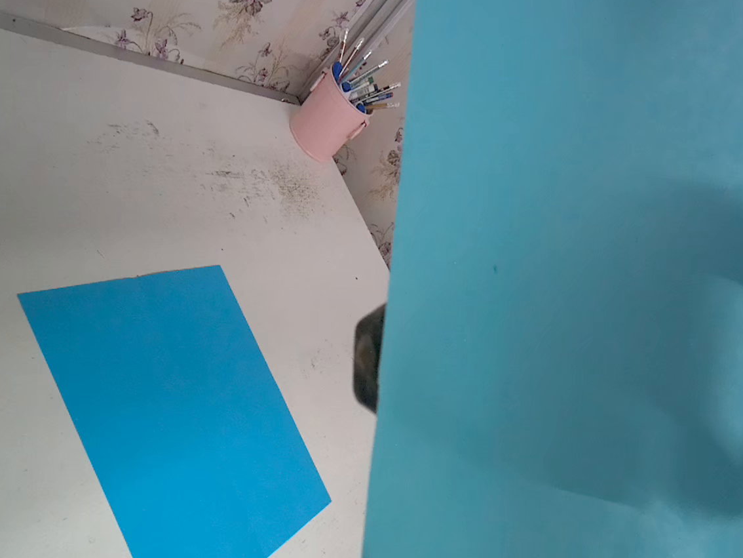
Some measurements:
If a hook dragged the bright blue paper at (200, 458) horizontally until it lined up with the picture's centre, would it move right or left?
right
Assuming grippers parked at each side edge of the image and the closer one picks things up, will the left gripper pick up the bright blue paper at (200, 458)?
yes
